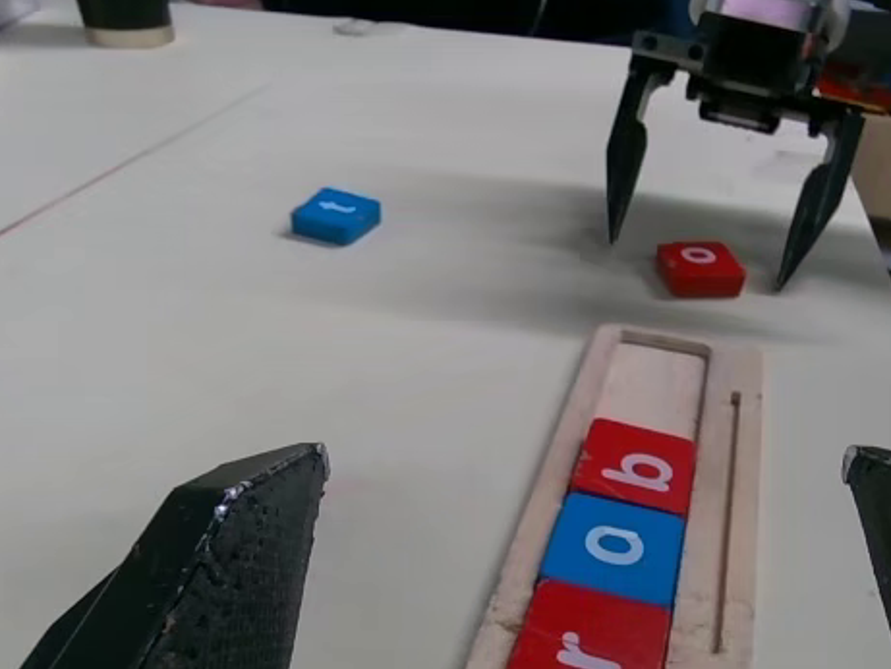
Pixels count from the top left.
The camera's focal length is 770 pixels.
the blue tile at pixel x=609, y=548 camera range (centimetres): 18.9
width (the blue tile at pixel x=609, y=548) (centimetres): 3.2
